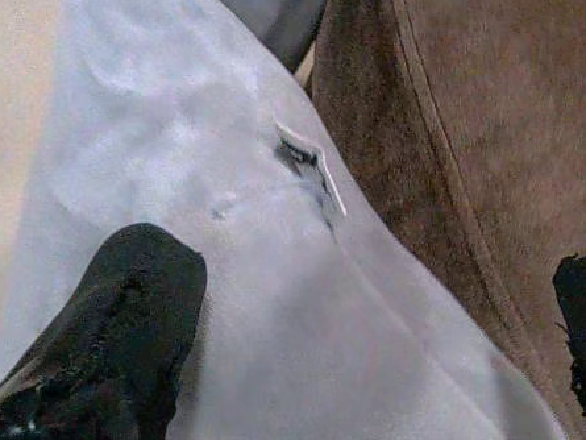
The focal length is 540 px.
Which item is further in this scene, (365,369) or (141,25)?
(141,25)

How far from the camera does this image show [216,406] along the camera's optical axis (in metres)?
0.106

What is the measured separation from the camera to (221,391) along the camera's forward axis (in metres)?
0.106

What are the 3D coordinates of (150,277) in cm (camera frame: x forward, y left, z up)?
(8.4, 2.1, -0.9)

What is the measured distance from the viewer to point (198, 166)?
14.1 cm

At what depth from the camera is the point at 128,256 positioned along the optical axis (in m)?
0.088

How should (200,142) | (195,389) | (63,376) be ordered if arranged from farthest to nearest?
(200,142)
(195,389)
(63,376)

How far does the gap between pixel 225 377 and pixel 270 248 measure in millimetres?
31

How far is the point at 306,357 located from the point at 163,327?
0.131ft

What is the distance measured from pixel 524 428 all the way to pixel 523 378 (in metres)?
0.010

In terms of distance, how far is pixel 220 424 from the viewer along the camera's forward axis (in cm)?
10.6

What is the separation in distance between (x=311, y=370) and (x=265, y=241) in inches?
1.23

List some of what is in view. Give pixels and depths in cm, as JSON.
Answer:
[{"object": "pillow", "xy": [250, 343], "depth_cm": 11.0}]

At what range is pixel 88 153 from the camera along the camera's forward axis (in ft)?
0.545

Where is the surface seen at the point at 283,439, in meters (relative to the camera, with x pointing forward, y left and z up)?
(0.108, 0.002, -0.044)

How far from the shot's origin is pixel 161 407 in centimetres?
7.8

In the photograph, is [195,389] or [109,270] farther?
[195,389]

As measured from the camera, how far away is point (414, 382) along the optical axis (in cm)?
10.6
